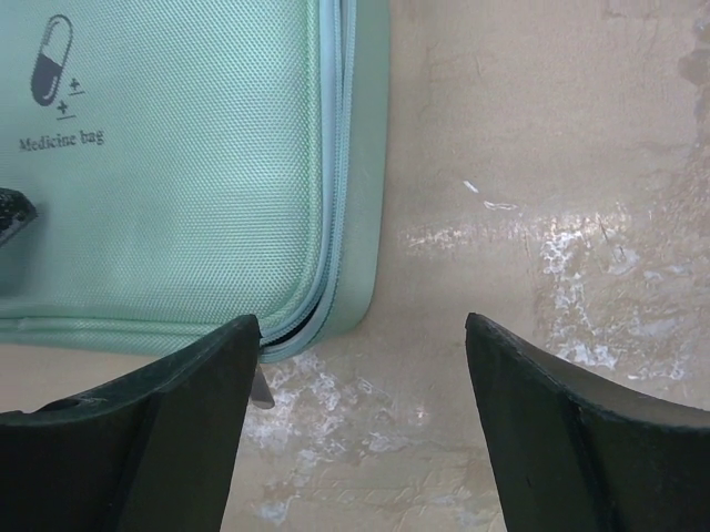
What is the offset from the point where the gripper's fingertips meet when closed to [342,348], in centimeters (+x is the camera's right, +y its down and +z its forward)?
(-1.1, 2.7, 10.7)

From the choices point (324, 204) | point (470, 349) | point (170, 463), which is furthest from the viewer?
point (324, 204)

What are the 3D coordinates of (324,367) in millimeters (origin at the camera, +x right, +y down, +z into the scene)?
(-23, 56, 258)

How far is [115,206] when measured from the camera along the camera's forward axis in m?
0.186

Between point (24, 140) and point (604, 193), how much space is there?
0.288 m

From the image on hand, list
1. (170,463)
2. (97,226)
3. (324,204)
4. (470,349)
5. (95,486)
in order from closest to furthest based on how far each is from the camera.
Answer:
1. (95,486)
2. (170,463)
3. (470,349)
4. (324,204)
5. (97,226)

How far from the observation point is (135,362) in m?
0.283

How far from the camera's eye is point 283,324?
0.171 m

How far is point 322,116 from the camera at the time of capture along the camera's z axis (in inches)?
6.50

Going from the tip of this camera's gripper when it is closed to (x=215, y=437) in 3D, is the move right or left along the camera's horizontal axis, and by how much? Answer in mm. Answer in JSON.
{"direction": "left", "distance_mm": 35}

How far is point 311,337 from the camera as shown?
17.2cm

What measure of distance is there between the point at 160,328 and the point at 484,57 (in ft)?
0.723

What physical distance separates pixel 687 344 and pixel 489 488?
12.8cm

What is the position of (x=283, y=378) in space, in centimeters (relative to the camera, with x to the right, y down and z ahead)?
(-4.9, 6.4, 26.3)

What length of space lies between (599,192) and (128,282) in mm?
235

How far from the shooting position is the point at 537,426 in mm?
89

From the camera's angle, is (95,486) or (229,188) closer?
(95,486)

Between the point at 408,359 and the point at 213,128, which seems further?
the point at 408,359

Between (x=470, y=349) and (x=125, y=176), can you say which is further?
(x=125, y=176)

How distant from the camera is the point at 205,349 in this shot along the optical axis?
10.9 cm

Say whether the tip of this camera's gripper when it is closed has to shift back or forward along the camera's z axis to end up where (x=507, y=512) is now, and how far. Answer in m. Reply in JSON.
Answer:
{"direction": "back", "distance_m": 0.041}

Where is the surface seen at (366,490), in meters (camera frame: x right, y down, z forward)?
(0.002, 0.126, 0.252)

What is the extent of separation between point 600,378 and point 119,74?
8.22 inches

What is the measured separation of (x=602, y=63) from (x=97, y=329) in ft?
0.935

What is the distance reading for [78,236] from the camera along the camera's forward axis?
0.622ft

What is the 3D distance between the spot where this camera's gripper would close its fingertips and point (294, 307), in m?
0.032

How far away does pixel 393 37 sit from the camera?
254 millimetres
